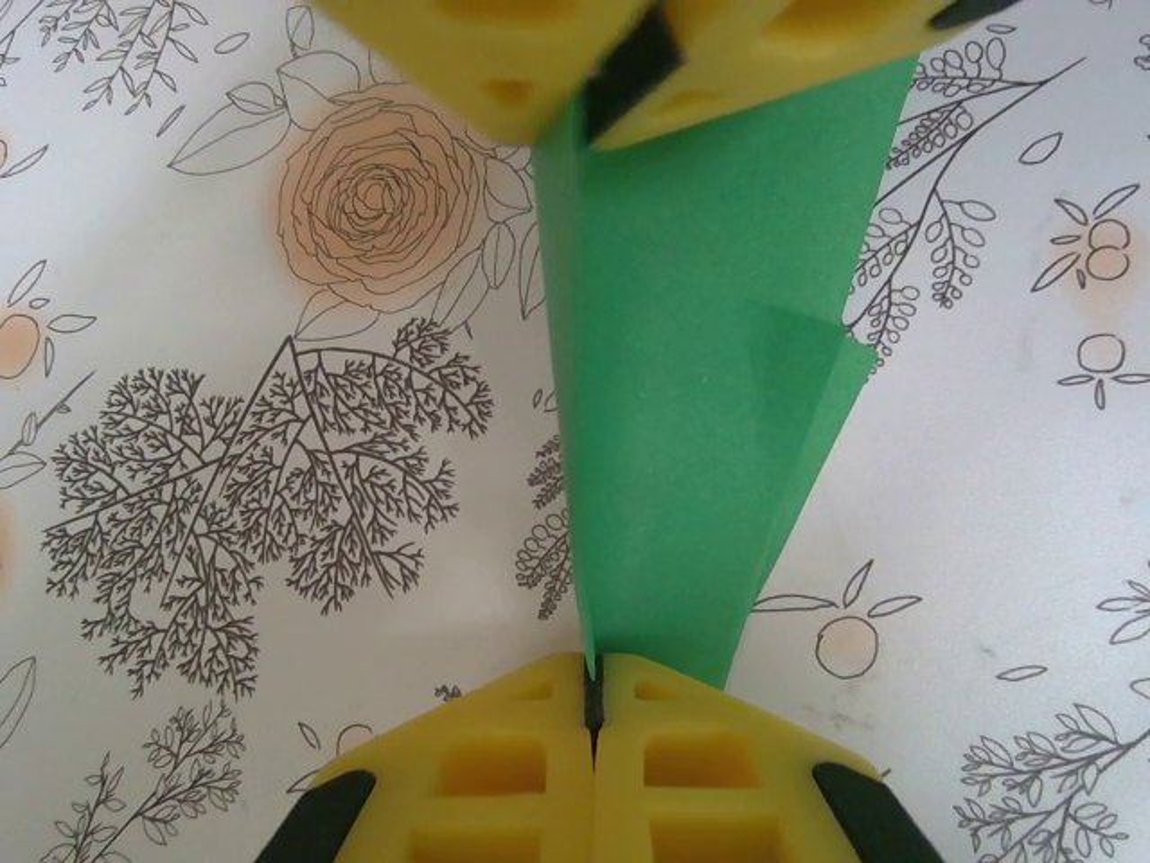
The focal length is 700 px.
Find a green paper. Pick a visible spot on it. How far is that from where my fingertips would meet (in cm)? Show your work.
Where the fingertips would meet: at (594, 688), depth ≈ 9.4 cm
Green paper: at (701, 247), depth ≈ 10.2 cm
Ahead = object depth − fingertip depth = 10.2 − 9.4 = 0.8 cm
Right of the fingertips ≈ 1.6 cm
Down from the fingertips ≈ -6.1 cm
Straight-line distance = √(ahead² + right² + down²) = √(0.8² + 1.6² + (-6.1)²) = 6.4 cm
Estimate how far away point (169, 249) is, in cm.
12.9
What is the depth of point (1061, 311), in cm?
9.6
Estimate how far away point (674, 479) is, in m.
0.099
